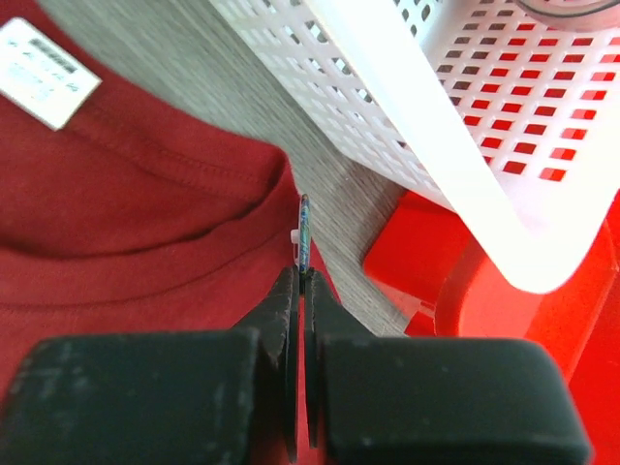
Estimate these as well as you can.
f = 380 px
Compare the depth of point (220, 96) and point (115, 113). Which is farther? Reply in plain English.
Farther: point (220, 96)

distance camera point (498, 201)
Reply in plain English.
It's about 9.4 centimetres away.

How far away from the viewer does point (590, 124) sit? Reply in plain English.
Somewhere near 14.7 centimetres.

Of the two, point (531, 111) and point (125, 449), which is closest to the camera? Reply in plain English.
Point (125, 449) sits closer.

